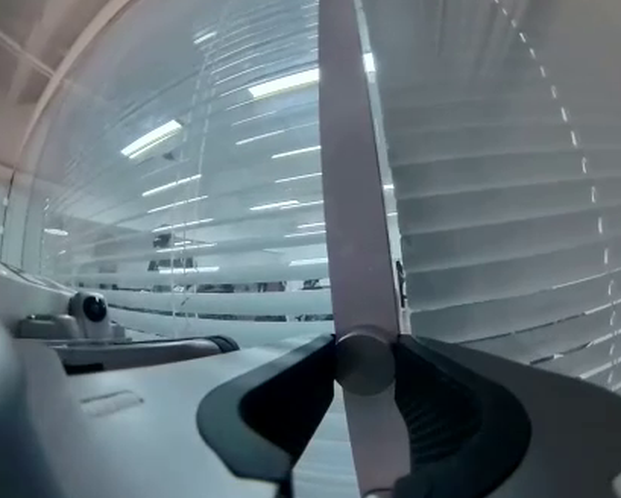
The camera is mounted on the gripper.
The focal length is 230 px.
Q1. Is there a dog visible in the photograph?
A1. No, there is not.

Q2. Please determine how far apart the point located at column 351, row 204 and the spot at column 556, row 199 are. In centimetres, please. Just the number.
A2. 14.9

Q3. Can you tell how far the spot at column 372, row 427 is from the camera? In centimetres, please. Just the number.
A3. 10.4

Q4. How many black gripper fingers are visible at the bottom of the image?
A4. There are two black gripper fingers visible.

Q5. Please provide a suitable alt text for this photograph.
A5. A dark two-fingered gripper is positioned at a round knob in front of a window with horizontal blinds.

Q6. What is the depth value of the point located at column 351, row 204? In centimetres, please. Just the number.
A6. 11.0

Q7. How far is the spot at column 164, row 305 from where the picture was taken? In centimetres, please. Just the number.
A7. 23.6

